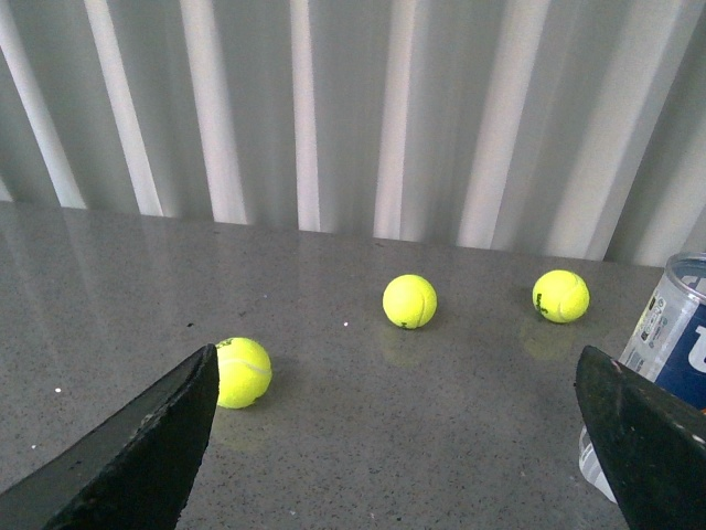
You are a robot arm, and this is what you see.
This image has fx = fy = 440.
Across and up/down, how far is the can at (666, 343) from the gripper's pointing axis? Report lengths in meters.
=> To line the gripper up with the can at (666, 343) in its own frame, it should move 0.206 meters right and 0.122 meters down.
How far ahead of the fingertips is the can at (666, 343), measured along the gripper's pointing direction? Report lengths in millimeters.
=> I'd say 155 millimeters.
